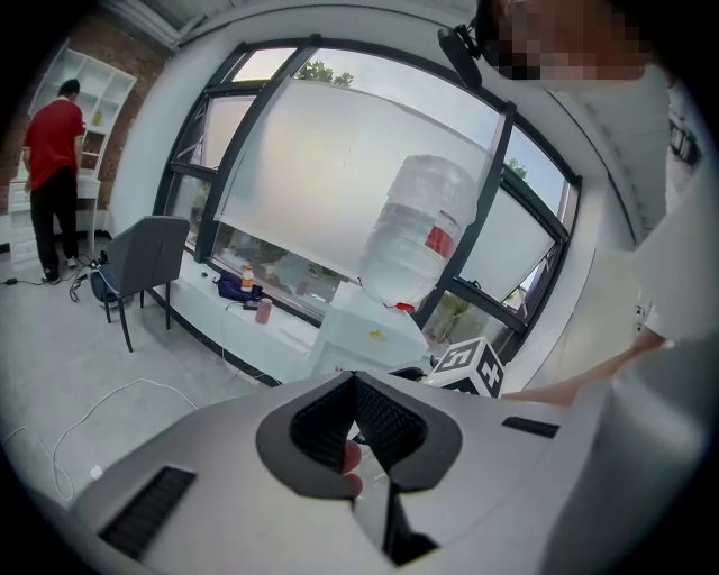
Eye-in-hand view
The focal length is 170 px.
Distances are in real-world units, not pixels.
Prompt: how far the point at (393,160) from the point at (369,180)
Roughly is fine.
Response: 8 in

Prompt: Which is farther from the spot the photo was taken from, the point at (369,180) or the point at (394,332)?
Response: The point at (369,180)

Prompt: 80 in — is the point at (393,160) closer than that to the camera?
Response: Yes

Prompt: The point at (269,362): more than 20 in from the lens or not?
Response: Yes

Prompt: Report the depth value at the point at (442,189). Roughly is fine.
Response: 15 in

